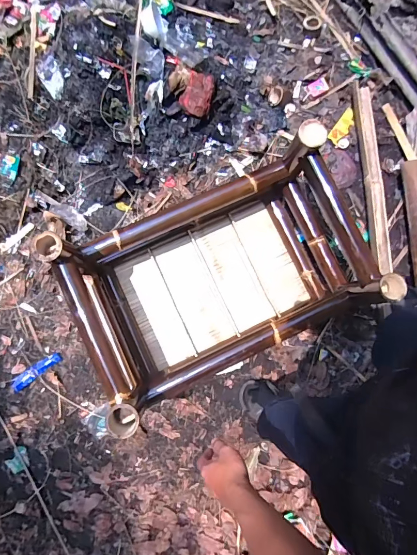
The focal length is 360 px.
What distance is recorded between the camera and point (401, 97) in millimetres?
1478

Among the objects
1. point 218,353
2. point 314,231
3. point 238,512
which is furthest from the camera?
point 314,231

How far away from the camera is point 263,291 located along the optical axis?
1361 millimetres

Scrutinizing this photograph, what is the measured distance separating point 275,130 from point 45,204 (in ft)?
3.10

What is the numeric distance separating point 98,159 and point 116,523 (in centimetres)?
135.0

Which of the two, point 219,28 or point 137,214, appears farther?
point 219,28

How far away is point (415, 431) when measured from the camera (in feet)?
0.72

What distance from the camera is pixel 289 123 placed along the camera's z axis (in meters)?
1.43

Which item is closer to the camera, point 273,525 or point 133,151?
point 273,525

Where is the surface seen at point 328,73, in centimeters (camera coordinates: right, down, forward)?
(49.6, -84.0, 146.9)

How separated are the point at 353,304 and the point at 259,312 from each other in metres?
0.34

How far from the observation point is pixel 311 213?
4.264 ft

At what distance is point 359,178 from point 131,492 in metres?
1.47

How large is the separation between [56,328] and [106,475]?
56.4 cm

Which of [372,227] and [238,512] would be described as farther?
[372,227]

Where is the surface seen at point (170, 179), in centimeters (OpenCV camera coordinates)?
(-14.7, -38.7, 142.2)

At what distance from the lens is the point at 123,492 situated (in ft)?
4.38

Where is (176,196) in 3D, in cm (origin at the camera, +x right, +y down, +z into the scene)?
(-12.3, -31.8, 142.4)

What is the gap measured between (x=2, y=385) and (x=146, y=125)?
1110 millimetres

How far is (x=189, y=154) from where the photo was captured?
1438mm

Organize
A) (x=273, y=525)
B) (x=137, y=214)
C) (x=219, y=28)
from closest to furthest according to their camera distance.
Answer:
(x=273, y=525), (x=137, y=214), (x=219, y=28)

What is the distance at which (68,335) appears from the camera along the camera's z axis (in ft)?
4.42

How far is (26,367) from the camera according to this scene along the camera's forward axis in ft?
4.34
